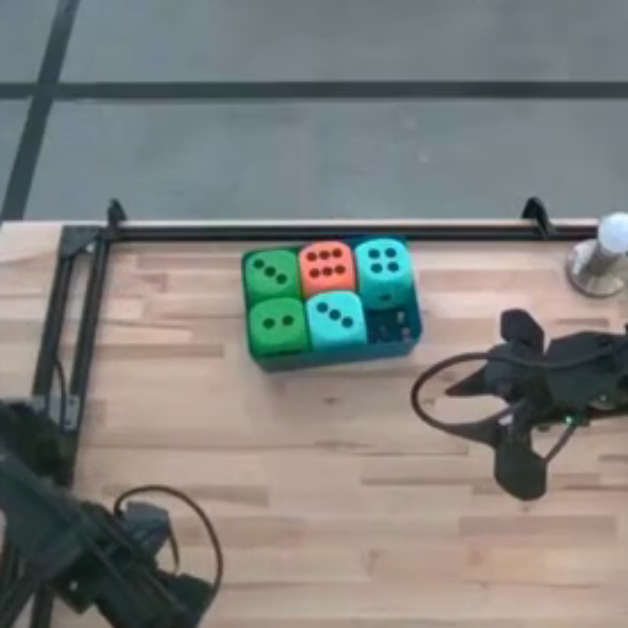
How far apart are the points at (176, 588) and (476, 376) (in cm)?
39.6
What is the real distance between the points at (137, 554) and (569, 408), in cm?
42.6
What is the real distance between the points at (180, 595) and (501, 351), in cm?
43.3
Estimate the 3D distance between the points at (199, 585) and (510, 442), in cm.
37.5
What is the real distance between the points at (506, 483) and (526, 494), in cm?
3.5
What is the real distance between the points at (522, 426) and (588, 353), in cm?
13.7
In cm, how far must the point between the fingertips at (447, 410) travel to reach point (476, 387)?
4.0
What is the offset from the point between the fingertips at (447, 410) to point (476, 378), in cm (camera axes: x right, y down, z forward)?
2.8, -3.5, -1.8
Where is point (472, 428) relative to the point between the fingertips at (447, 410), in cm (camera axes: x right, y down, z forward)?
1.9, 1.4, -4.4
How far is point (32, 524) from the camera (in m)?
0.63
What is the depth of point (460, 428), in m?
0.74
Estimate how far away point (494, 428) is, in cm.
70.2
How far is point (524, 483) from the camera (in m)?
0.67
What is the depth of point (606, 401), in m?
0.61
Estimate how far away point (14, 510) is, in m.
0.63
